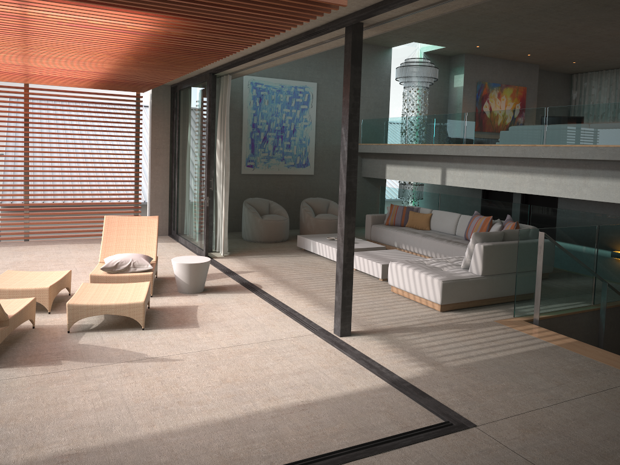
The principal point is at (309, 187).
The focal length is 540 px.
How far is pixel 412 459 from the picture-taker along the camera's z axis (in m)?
3.08

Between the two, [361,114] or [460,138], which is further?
[361,114]

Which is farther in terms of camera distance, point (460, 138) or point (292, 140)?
point (292, 140)

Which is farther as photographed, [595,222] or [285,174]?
[285,174]

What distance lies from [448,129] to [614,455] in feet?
23.9

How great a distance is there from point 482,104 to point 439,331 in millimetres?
9466

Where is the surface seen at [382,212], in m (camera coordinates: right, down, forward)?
(1.75, 0.59, 12.80)

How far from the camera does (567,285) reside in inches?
247

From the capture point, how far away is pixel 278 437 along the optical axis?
3.30 meters

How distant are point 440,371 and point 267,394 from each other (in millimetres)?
1448

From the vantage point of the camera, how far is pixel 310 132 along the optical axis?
11928mm

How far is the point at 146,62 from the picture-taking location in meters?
6.53

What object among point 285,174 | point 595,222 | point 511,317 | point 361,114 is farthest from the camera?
point 361,114

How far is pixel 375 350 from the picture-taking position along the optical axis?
4.78 m

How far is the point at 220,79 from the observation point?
8.92m

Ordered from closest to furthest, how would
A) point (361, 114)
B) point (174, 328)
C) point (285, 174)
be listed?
point (174, 328) < point (285, 174) < point (361, 114)

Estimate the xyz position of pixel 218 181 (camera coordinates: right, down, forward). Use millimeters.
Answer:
(-1522, -104, 8878)

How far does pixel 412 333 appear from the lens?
5263mm

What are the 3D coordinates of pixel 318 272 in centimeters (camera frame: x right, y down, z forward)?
(13, 123, 780)

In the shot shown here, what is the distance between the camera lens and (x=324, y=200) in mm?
11235

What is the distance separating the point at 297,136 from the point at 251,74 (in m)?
1.67

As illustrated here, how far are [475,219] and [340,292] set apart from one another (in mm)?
4132

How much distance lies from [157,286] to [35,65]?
333 centimetres
